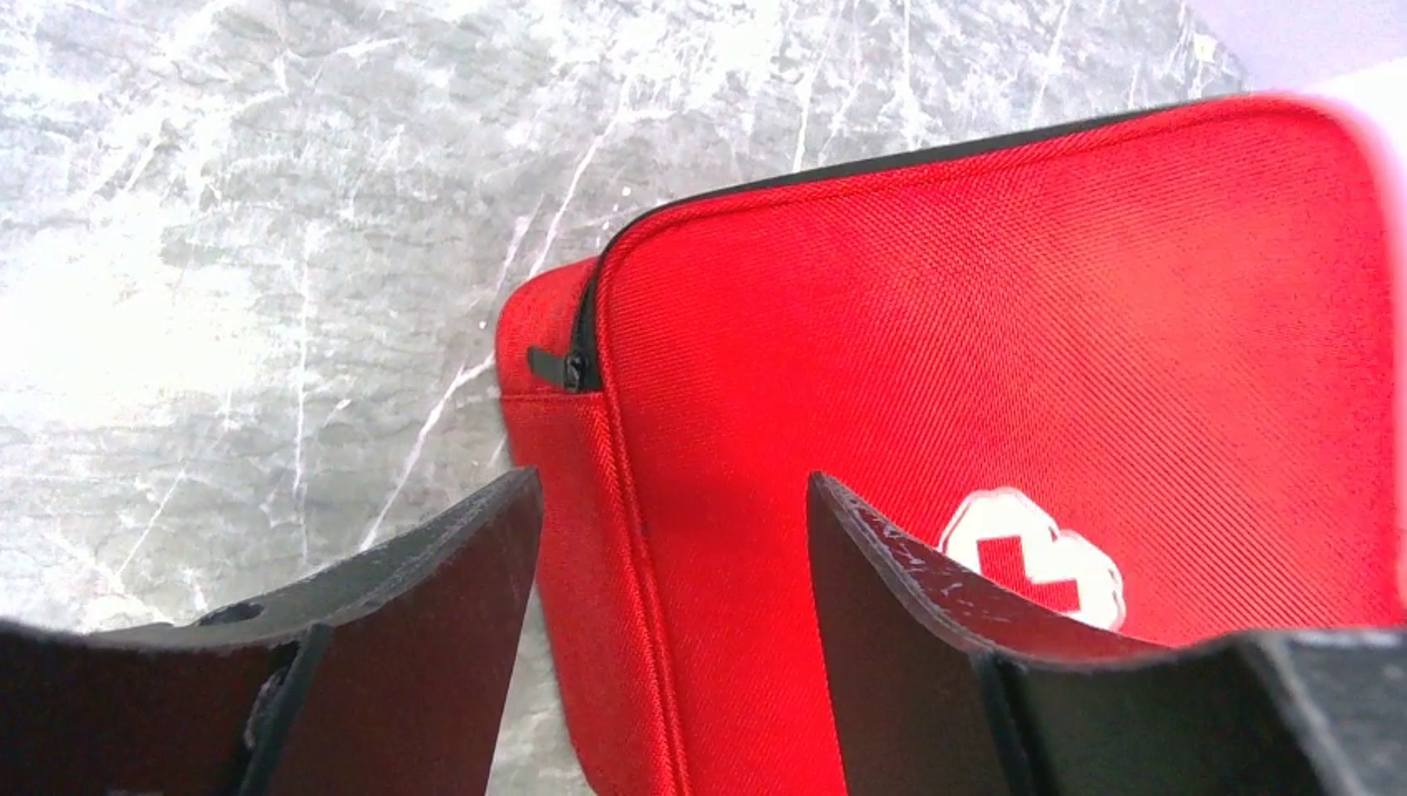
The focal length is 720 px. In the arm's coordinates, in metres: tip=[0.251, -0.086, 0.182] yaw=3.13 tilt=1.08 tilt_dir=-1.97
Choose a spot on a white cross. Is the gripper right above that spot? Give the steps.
White cross: at (1032, 556)
Where the gripper would land: (441, 465)
Offset right in the picture ≈ 0.150 m
Offset up in the picture ≈ -0.027 m
Picture right, in the arm's axes = (cos(yaw), sin(yaw)) = (cos(3.13), sin(3.13)) = (-1.000, 0.012)
Picture up, in the arm's axes = (-sin(yaw), cos(yaw)) = (-0.012, -1.000)
Move = offset right × picture right + offset up × picture up = 0.150 × (-1.000, 0.012) + (-0.027) × (-0.012, -1.000) = (-0.150, 0.029) m
Goal = tip + move = (0.251, -0.086) + (-0.150, 0.029) = (0.101, -0.057) m
Distance to move = √((-0.150)² + 0.029²) = 0.153 m
Lined up (within 0.02 m)? 0.153 ≥ 0.02, so no
